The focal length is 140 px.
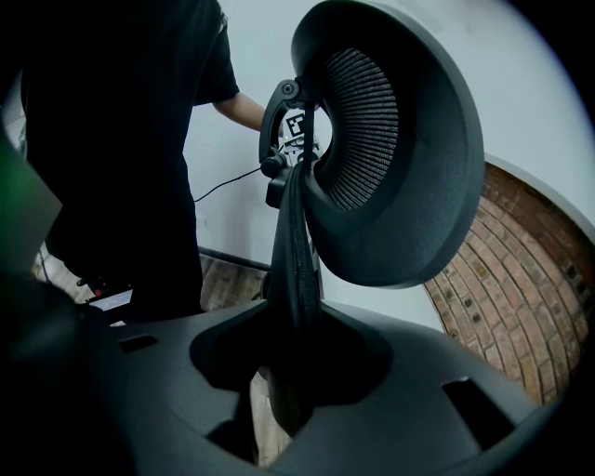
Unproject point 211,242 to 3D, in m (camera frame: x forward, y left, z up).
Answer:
(1.033, 0.678, -0.063)

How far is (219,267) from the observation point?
1095mm

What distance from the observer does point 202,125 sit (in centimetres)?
55.2

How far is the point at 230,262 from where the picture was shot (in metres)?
1.16

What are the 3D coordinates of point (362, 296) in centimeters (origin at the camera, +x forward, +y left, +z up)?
(40.5, -21.1, -19.8)

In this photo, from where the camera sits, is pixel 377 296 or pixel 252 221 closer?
pixel 377 296

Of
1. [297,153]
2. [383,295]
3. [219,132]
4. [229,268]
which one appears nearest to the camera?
[297,153]

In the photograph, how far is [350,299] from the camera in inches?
14.99

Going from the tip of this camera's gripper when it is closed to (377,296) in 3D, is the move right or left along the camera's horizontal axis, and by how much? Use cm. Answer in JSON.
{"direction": "right", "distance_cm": 29.0}

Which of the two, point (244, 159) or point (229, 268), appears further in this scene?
point (229, 268)

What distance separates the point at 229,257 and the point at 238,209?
478 mm

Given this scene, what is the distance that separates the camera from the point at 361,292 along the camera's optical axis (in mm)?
415

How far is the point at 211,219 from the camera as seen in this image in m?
0.91

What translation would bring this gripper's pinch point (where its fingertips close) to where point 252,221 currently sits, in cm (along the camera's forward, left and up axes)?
(82.6, 28.9, 13.9)

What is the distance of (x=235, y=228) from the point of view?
959 millimetres

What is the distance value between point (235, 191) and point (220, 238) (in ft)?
1.37

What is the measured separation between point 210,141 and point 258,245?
2.501ft

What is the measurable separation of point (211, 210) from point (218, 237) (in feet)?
0.77

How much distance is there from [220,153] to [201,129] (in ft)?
0.58

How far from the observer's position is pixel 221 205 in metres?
0.85

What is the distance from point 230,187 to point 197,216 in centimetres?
35.8

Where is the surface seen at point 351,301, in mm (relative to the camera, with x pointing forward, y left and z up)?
(376, -165, -199)

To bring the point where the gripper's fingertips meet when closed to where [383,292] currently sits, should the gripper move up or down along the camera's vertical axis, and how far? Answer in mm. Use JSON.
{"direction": "down", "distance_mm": 159}

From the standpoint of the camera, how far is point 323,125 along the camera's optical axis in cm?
57.4

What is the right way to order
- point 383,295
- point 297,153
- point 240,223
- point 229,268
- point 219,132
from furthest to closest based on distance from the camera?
point 229,268, point 240,223, point 219,132, point 383,295, point 297,153

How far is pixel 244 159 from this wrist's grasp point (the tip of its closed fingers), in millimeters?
793

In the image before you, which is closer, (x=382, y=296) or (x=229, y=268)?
(x=382, y=296)
